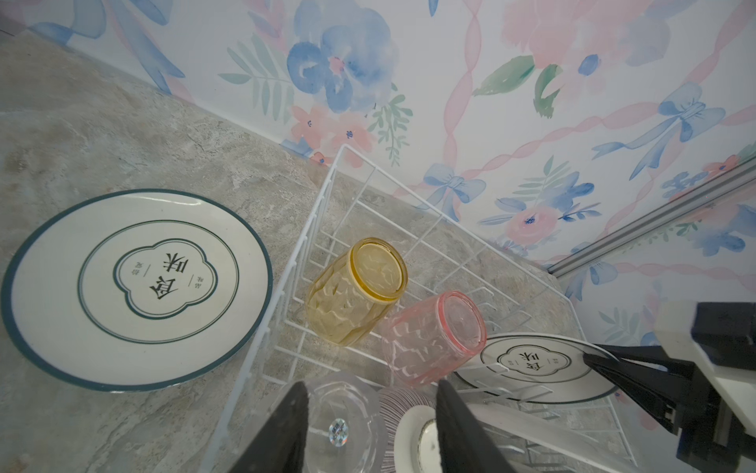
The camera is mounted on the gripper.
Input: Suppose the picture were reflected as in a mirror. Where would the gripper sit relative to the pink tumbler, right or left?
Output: Right
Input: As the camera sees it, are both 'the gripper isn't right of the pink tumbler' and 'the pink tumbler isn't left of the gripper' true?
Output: Yes
